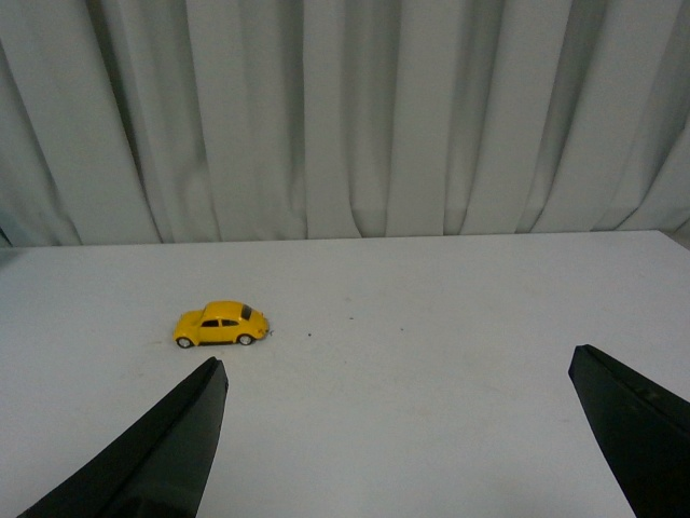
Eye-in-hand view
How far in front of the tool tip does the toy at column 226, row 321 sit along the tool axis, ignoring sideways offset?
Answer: about 11.0 inches
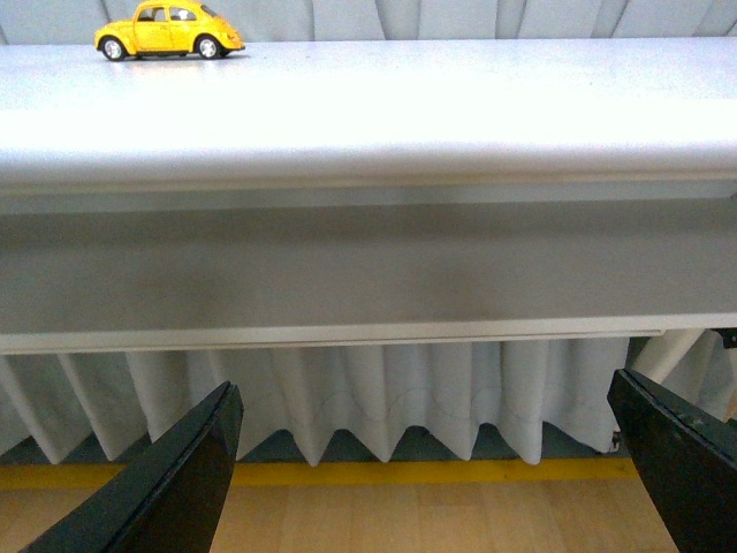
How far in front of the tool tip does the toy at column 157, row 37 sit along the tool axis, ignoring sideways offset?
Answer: about 15.2 inches
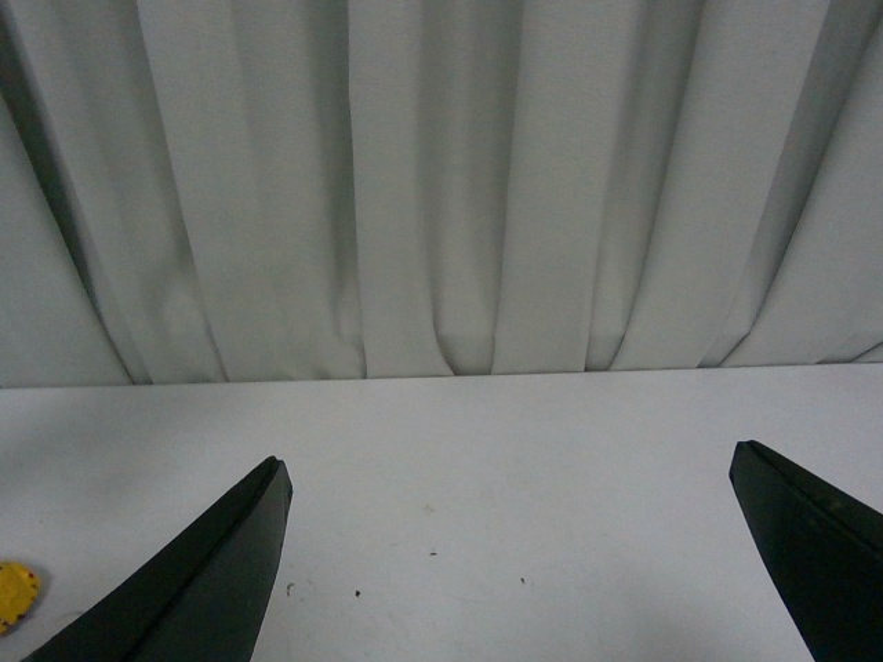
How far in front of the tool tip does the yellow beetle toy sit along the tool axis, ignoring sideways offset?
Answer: about 5.8 inches
